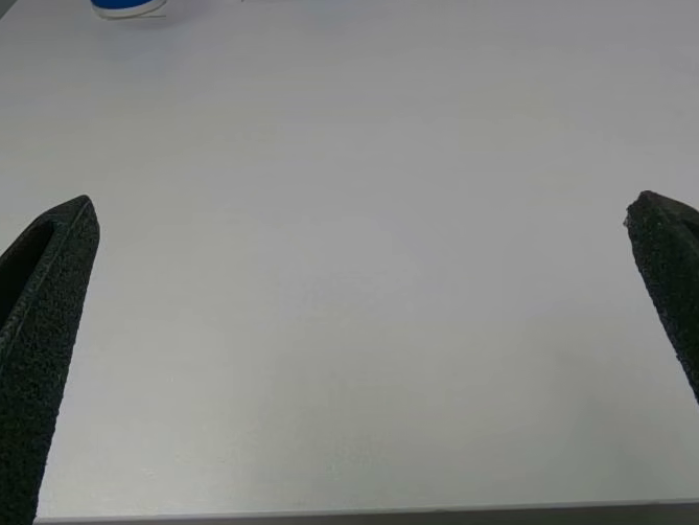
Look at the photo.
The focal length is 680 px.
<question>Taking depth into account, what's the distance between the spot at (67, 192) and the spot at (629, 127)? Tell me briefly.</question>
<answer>~303 mm</answer>
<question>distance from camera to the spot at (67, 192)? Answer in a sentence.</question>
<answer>It's 351 mm away.</answer>
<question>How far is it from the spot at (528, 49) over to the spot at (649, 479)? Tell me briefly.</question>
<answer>About 296 mm apart.</answer>
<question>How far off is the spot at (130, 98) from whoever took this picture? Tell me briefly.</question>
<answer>417 mm, roughly.</answer>
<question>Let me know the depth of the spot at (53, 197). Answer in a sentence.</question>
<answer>Its depth is about 349 mm.</answer>
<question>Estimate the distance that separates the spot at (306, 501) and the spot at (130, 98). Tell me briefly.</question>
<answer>294 mm or so.</answer>
